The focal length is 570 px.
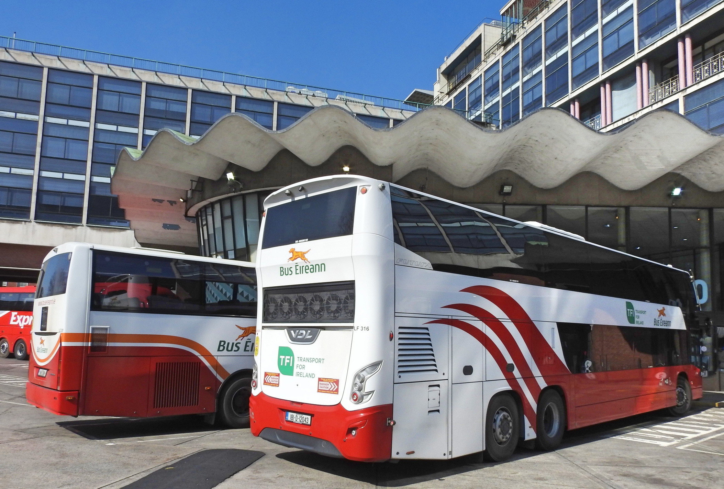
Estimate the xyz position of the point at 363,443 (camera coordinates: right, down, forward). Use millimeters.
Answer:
(20, 2274, 6484)

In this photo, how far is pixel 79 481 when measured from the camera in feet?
21.2

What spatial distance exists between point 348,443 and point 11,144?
48780 millimetres

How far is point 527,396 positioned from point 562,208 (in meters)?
12.6

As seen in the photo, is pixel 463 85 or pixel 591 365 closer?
pixel 591 365

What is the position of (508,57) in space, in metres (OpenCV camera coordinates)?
(15.04, -19.17, 58.28)

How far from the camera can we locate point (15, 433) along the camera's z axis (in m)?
9.34

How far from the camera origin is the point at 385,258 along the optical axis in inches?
269

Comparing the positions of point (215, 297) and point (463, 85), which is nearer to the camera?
point (215, 297)

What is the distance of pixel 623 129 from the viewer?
53.7 ft

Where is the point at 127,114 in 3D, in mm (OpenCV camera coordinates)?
(-20241, -11235, 49062)

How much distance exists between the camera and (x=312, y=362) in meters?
7.26

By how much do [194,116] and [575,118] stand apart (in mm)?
41836

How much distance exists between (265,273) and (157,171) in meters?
13.1

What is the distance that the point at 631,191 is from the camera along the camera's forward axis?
2025cm

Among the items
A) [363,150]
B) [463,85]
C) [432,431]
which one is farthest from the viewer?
[463,85]

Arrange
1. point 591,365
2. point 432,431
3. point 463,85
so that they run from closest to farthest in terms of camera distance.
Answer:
1. point 432,431
2. point 591,365
3. point 463,85

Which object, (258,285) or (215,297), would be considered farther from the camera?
(215,297)

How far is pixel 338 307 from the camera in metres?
7.09

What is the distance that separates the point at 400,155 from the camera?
58.1 feet

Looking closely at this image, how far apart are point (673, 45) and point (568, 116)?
1158 inches

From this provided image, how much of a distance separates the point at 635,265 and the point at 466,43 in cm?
5996

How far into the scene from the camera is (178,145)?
17578 millimetres
